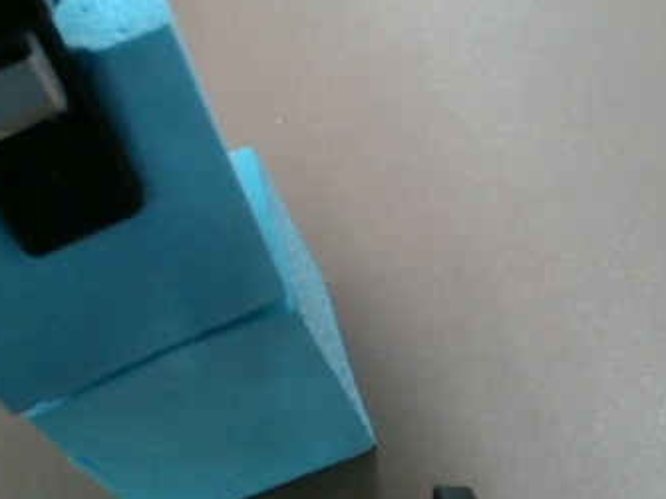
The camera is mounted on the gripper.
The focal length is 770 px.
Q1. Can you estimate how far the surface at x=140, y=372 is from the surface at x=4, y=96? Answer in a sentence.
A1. The distance separating the surface at x=4, y=96 and the surface at x=140, y=372 is roughly 73mm.

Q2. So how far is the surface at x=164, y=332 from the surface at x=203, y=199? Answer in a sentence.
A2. From the surface at x=164, y=332 to the surface at x=203, y=199 it is 32mm.

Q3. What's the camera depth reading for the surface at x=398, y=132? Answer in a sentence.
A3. The distance from the camera to the surface at x=398, y=132 comes out to 269mm.

